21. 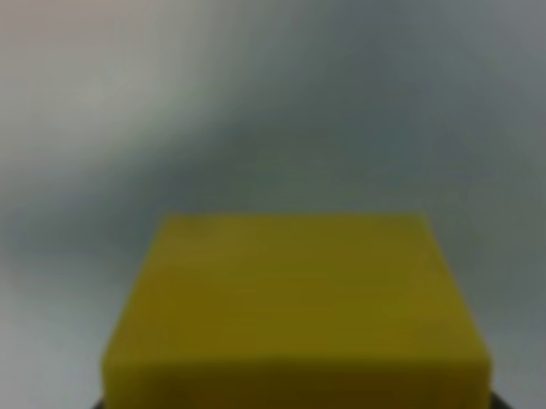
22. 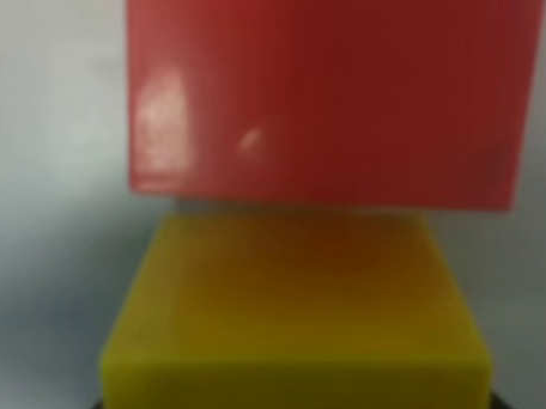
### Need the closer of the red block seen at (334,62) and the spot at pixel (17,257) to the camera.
the red block seen at (334,62)

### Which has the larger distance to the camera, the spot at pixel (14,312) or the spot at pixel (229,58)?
the spot at pixel (14,312)

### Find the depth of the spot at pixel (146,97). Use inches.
about 2.9 inches

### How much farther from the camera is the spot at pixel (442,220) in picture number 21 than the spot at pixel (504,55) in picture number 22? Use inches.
3.4 inches

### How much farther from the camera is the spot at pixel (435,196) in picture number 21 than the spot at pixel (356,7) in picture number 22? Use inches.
3.4 inches

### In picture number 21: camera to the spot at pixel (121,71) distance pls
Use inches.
about 6.0 inches

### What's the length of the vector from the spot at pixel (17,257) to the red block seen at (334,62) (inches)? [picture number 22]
about 2.9 inches

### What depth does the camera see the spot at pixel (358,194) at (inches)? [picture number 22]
about 3.0 inches

